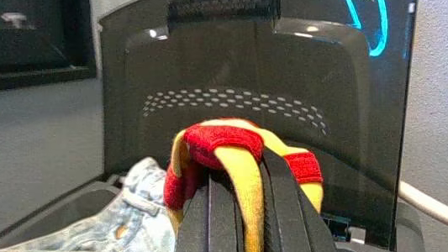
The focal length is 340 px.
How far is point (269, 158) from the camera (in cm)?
9.0
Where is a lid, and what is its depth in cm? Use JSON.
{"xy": [303, 56], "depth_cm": 38.7}
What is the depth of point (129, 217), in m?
0.389
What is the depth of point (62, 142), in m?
0.667
